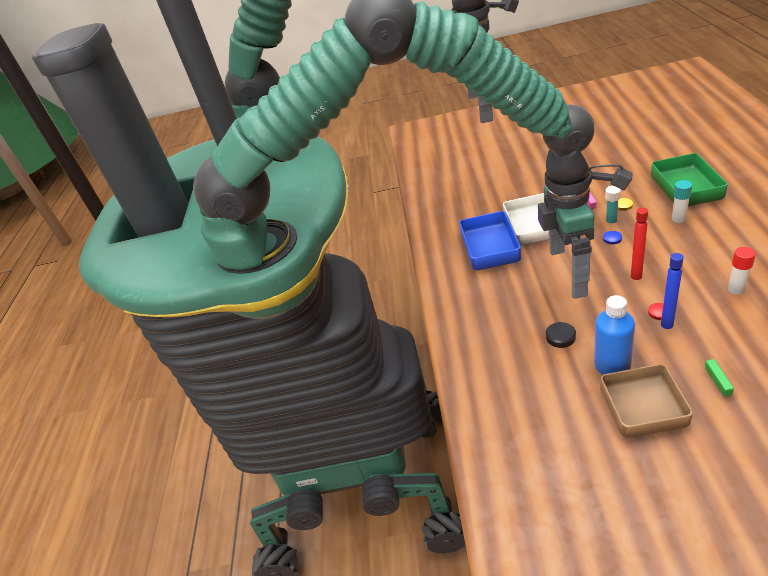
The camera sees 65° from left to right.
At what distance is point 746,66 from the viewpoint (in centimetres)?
322.2

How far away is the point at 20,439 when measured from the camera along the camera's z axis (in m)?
2.214

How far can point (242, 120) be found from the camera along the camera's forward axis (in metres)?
0.805

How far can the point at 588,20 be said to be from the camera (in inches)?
163.54

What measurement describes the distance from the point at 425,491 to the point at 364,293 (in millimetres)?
557

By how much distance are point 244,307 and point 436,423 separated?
1.125 metres

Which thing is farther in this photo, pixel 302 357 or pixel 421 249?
pixel 421 249

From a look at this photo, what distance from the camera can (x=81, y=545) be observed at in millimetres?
1824

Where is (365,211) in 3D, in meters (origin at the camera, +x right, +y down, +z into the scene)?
(-0.089, -0.370, 2.903)

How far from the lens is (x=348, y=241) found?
2.743 meters

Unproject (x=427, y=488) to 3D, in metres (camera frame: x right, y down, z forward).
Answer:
(0.108, 0.495, 1.484)

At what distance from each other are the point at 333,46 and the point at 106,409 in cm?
194.3

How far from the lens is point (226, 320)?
1.078 m

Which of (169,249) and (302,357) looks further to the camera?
(302,357)

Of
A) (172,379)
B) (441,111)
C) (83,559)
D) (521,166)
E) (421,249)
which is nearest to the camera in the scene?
(421,249)

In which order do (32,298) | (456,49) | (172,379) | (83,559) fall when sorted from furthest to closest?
(32,298) → (172,379) → (83,559) → (456,49)

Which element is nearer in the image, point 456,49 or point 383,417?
point 456,49

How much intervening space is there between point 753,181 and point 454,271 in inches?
25.65

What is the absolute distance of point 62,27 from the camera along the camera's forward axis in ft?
13.103

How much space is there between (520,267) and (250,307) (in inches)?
21.79

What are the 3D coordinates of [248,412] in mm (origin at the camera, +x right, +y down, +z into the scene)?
(-290, 267, 1287)

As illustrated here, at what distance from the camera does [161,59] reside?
13.692ft

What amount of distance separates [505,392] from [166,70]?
405.6 centimetres
